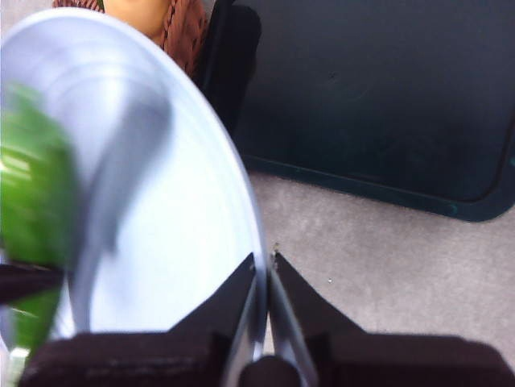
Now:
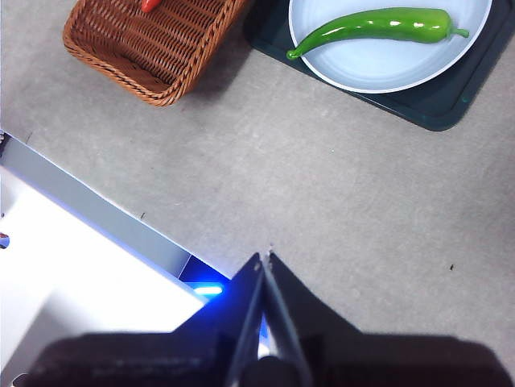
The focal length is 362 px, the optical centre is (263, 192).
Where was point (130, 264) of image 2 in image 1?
out of view
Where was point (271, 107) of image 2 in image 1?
hidden
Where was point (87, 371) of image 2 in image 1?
on the gripper
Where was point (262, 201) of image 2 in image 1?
hidden
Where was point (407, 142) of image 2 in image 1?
[441, 247]
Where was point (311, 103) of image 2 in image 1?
[287, 212]
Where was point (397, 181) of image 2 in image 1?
[443, 315]
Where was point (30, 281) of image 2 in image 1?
out of view
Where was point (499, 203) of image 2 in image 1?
out of view
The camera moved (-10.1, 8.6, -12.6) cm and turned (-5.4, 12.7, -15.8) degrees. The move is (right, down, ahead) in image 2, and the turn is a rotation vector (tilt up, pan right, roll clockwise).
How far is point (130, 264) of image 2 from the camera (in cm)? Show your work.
In image 1: out of view, so can't triangulate
Estimated depth: about 48.5 cm
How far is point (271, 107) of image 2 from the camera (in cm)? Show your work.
In image 1: hidden, so can't triangulate
Estimated depth: about 42.7 cm
